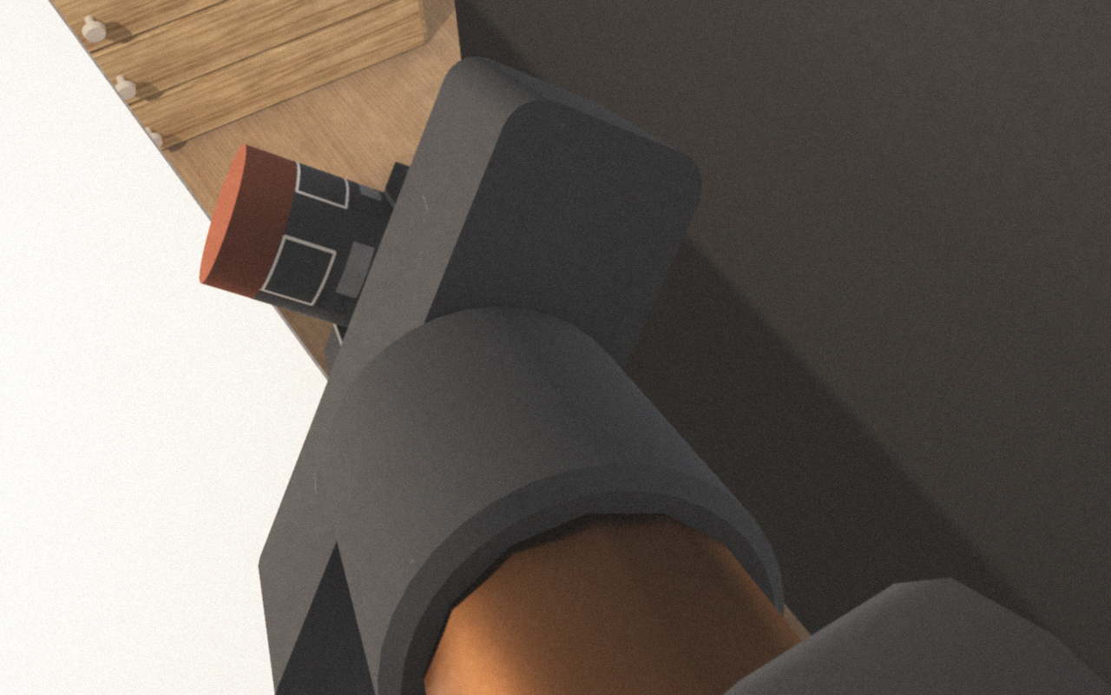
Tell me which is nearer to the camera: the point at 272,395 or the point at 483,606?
the point at 483,606

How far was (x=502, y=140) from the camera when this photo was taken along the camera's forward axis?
0.234 metres

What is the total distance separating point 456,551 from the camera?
0.176 metres

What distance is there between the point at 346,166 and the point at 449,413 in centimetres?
157.8

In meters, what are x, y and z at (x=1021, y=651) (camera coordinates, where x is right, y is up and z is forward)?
(0.045, -0.030, 0.118)

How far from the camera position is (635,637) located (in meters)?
0.152

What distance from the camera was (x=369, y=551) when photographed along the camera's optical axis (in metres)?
0.198

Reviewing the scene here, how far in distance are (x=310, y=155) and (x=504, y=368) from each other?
1591 millimetres

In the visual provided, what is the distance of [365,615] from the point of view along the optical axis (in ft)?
0.637

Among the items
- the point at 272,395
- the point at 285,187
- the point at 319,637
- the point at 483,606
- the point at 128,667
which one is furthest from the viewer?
the point at 272,395

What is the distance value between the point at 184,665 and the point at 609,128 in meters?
0.495

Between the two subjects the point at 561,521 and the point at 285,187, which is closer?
the point at 561,521

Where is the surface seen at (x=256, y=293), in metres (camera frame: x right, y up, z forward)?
(-0.087, 0.016, 0.352)

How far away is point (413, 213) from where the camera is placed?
274mm

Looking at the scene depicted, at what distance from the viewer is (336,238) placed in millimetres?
347

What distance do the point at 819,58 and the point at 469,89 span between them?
0.544 metres

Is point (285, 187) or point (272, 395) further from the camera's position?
point (272, 395)

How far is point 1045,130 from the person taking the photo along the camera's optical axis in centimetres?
62.7

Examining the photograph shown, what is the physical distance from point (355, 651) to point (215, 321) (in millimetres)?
490

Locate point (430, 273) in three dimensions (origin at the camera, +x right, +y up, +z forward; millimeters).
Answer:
(-26, 15, 249)

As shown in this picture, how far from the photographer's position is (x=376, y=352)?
26.9cm

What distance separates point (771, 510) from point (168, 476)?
78.5 cm

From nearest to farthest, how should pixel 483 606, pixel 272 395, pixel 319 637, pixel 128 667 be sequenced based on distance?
pixel 483 606
pixel 319 637
pixel 128 667
pixel 272 395
